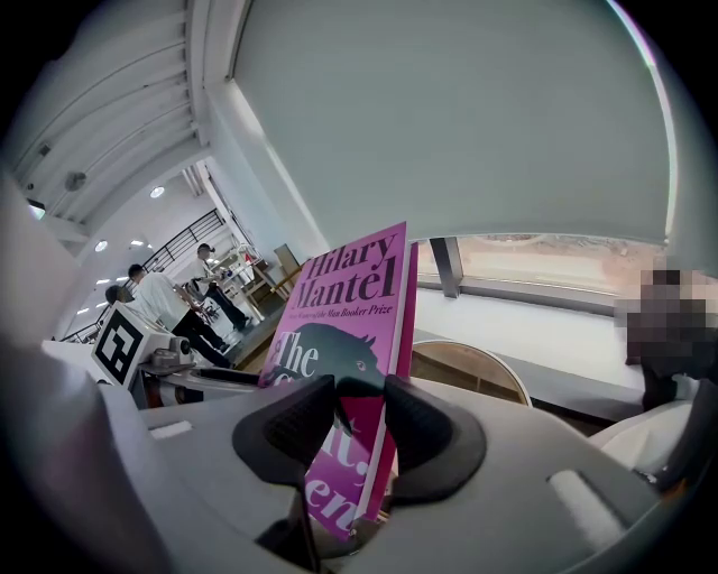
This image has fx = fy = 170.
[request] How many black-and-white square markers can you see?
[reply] There is one black-and-white square marker.
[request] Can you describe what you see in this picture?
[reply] A gripper's dark fingers are at a pink Hilary Mantel book in a bright room, with a large window blind behind it and people standing in the background on the left.
[request] I'm trying to tell which is farther from the camera, the book at pixel column 342, row 314 or the spot at pixel column 204, row 230.
[reply] the spot at pixel column 204, row 230
[request] Measure how far the book at pixel column 342, row 314 and the spot at pixel column 457, row 285 are from each other.
[reply] 85 centimeters
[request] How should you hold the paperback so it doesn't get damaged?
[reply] Grip it gently, without bending the cover.
